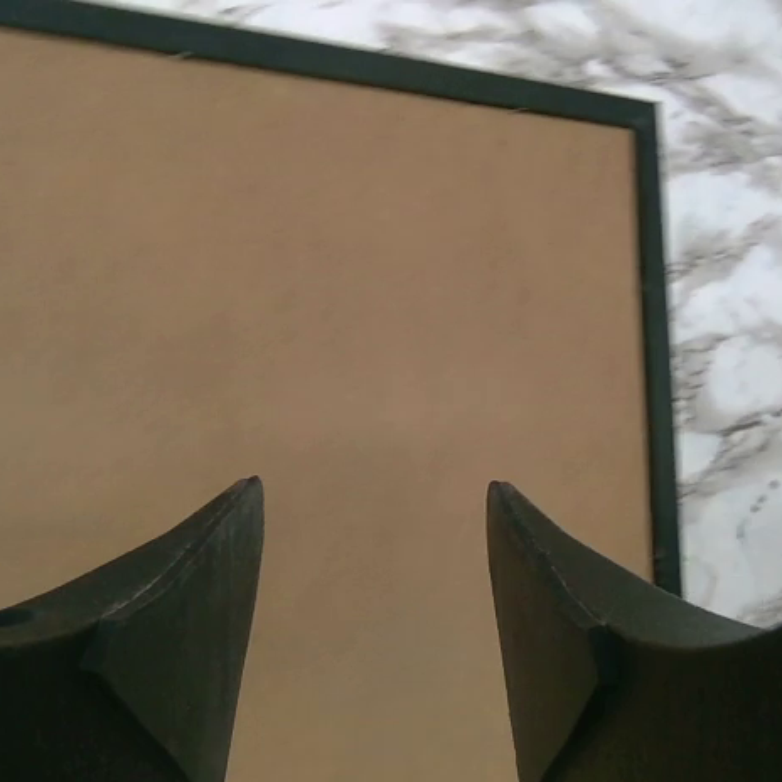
Input: am i left of the brown backing board near (191, 277)
Reply YES or NO.
Output: NO.
Input: how far do I still have to push forward to be even with the brown backing board near (191, 277)
In cm, please.
Output: 12.3 cm.
